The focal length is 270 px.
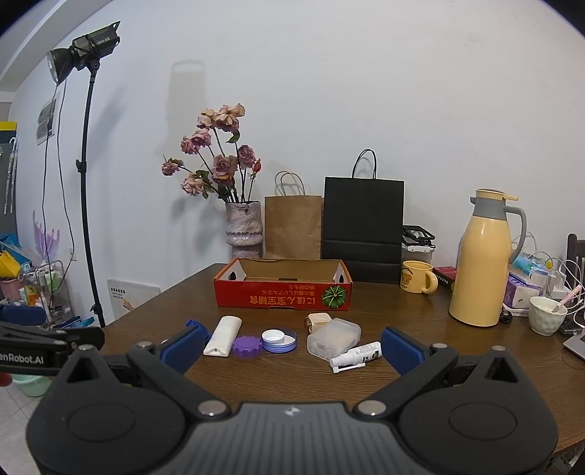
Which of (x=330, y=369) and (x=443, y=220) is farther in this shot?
(x=443, y=220)

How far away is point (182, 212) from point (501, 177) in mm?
1291

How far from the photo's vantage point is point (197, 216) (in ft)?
3.492

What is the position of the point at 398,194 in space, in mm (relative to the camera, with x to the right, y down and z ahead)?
(321, -211, 769)

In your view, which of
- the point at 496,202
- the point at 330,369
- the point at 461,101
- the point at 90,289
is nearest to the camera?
the point at 330,369

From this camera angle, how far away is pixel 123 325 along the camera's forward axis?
0.521m

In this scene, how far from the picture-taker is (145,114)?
998 millimetres

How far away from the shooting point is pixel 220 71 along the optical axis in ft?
2.894

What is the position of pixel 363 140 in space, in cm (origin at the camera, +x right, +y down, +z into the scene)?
(24.1, -42.9, 85.1)

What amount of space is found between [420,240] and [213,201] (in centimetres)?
78.0

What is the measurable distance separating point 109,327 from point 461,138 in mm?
1207

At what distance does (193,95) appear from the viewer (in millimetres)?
932

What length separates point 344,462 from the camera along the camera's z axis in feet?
0.128

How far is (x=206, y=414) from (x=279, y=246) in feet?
2.961

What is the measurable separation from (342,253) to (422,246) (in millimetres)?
261

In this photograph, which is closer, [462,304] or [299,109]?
[462,304]

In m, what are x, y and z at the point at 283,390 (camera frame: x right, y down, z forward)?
(-0.014, 0.185, 0.366)

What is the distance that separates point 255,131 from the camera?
0.926 meters

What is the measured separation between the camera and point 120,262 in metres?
1.235

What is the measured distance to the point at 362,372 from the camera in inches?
15.89

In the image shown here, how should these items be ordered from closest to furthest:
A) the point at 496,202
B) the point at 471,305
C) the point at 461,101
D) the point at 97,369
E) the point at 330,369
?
the point at 97,369
the point at 330,369
the point at 496,202
the point at 471,305
the point at 461,101

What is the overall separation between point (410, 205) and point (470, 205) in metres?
0.238

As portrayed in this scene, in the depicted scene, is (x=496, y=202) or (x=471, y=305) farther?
(x=471, y=305)
